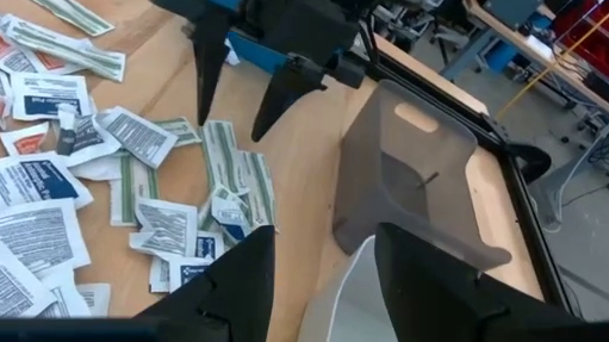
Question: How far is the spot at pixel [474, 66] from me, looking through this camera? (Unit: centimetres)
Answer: 379.9 centimetres

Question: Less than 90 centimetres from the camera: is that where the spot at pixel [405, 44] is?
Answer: no

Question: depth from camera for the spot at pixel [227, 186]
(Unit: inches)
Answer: 12.7 inches

